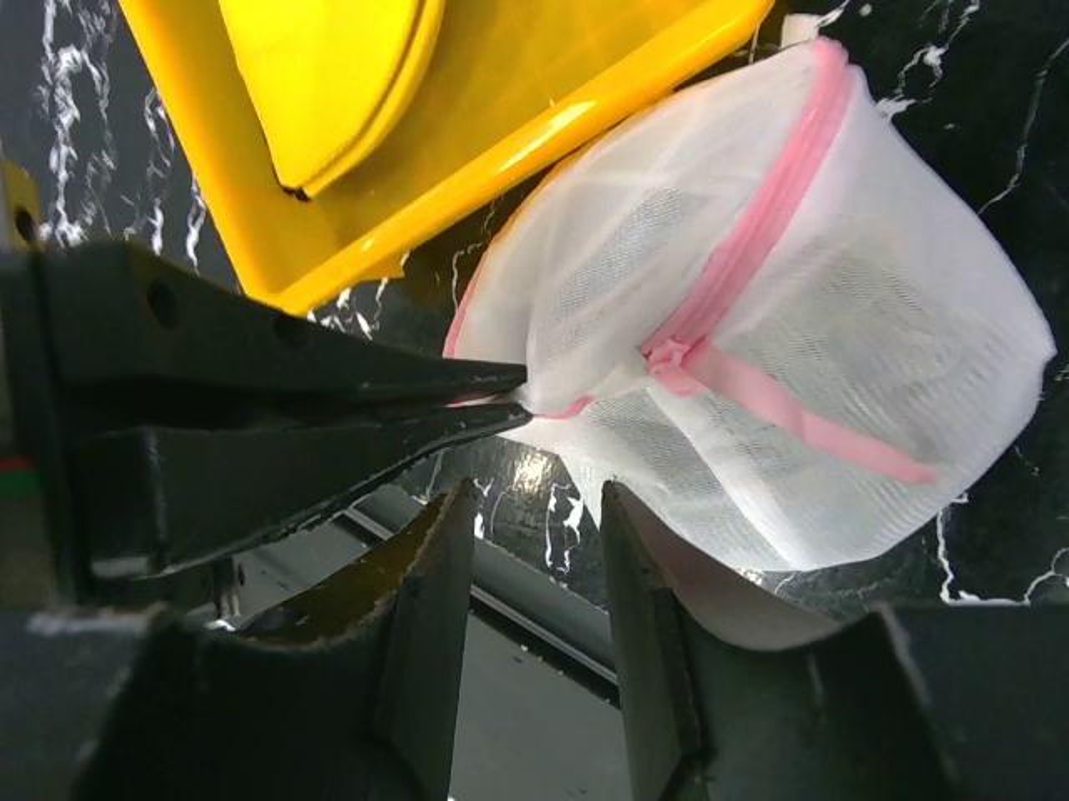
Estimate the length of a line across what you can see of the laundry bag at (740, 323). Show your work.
Physical size: about 15.0 cm
Endpoints: (596, 142), (909, 533)
Size in pixels = sqrt((909 - 596)^2 + (533 - 142)^2) = 501 px
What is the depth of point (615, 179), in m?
0.182
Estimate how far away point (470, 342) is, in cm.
21.6
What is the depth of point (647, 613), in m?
0.085
